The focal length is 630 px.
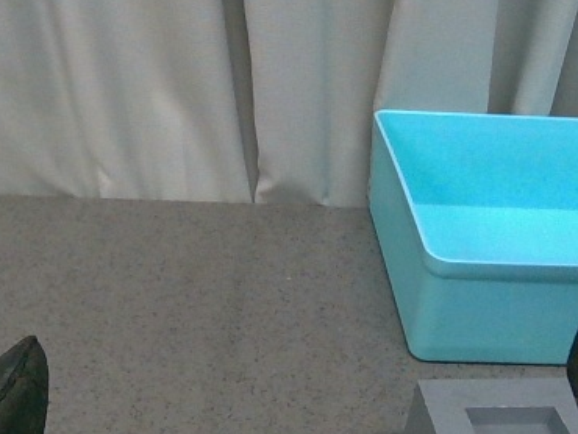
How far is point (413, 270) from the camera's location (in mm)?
457

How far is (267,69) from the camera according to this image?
0.561 metres

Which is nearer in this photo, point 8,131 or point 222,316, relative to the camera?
point 222,316

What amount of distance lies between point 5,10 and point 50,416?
0.361 metres

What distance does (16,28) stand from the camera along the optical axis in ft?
1.816

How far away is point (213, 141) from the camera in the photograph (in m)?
0.614

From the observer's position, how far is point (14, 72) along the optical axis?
57.1cm

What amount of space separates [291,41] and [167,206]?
0.211 m

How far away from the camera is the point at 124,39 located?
1.851 feet

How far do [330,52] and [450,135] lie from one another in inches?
5.76

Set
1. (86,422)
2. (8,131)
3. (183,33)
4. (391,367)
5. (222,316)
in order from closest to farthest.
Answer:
(86,422), (391,367), (222,316), (183,33), (8,131)

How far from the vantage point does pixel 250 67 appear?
585 mm

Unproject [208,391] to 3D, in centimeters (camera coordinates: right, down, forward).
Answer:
(-5.6, 12.2, 43.0)

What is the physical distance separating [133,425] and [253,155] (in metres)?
0.311

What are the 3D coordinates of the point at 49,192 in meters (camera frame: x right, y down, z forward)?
(-0.252, -0.026, 0.640)

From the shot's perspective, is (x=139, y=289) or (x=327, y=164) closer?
(x=139, y=289)

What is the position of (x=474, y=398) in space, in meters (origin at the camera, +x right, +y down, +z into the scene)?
(0.099, 0.098, 0.341)

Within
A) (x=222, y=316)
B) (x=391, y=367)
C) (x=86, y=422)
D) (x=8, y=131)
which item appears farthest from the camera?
(x=8, y=131)

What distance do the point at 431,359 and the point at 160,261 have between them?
0.817ft

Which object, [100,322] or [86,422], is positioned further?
[100,322]

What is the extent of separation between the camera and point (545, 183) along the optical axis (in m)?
0.658

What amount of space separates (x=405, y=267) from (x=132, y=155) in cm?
30.5

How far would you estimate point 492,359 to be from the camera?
1.537ft
